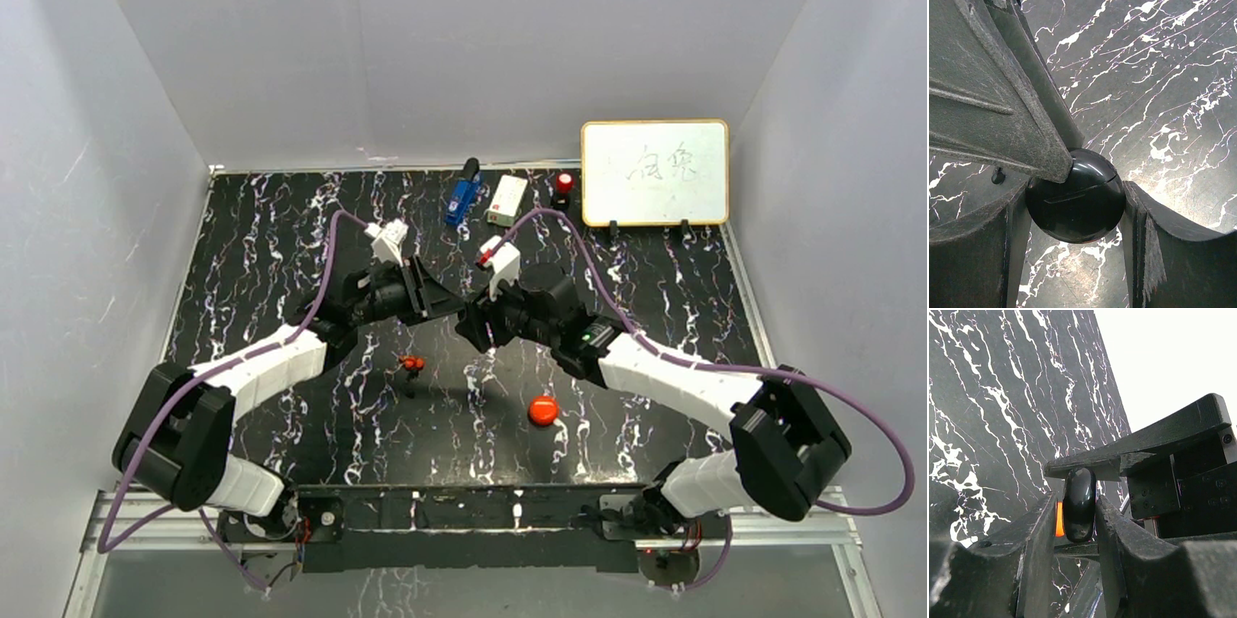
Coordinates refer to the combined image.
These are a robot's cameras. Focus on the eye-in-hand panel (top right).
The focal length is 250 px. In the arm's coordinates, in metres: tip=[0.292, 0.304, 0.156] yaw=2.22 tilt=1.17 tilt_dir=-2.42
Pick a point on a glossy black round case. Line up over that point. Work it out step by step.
Glossy black round case: pixel (1071, 192)
Going straight down, the gripper lands at: (1077, 184)
Gap right in the picture: about 0.004 m
Gap up in the picture: about -0.009 m
Picture right, in the arm's axes = (cos(yaw), sin(yaw)) = (cos(2.22), sin(2.22)) = (-0.605, 0.797)
Picture up, in the arm's axes = (-sin(yaw), cos(yaw)) = (-0.797, -0.605)
Move = gap right * picture right + gap up * picture up = 0.004 * (-0.605, 0.797) + (-0.009) * (-0.797, -0.605) = (0.005, 0.009) m
Goal = tip + move = (0.292, 0.304) + (0.005, 0.009) = (0.297, 0.313) m
Length of the move = sqrt(0.005^2 + 0.009^2) = 0.010 m
Already lined up (within 0.02 m)? 0.010 < 0.02, so yes
